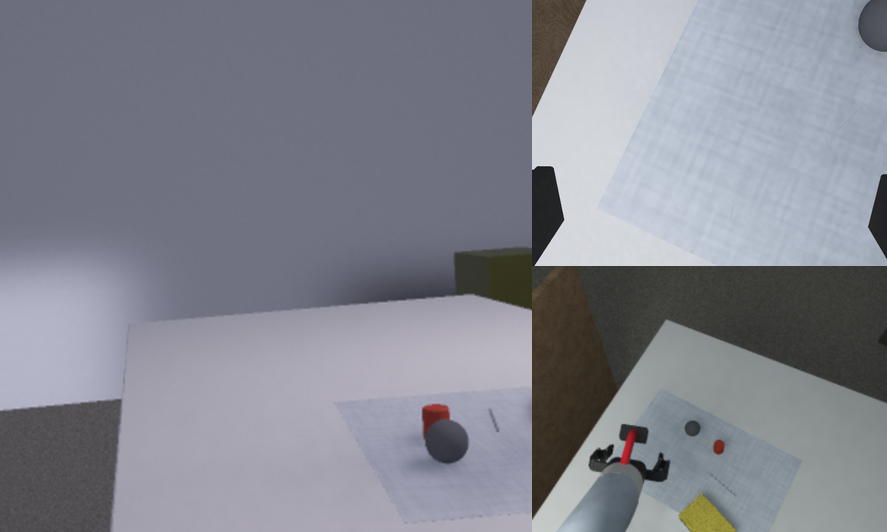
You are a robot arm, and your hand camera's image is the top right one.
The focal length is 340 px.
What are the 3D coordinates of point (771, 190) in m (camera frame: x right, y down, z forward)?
(0.039, 0.037, 0.217)

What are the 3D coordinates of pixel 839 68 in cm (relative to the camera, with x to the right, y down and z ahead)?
(8.9, -4.4, 23.0)

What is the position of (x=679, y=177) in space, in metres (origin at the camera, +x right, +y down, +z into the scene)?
(-0.020, 0.029, 0.227)

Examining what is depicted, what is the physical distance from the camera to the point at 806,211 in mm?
211

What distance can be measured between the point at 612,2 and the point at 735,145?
0.493 feet

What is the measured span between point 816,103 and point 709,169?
0.275 ft

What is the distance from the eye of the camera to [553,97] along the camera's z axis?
25.4 centimetres

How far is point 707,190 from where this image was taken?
0.729 feet

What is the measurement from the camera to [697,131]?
0.764ft

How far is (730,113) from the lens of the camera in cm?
23.3

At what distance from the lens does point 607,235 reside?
8.83 inches

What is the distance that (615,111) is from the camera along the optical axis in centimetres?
24.5

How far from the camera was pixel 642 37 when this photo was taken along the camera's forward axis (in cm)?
25.7

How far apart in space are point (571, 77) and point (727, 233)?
160 mm

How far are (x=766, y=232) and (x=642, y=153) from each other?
9.7 cm

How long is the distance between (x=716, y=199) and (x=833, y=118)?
0.093 m

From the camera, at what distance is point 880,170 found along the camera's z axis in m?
0.211
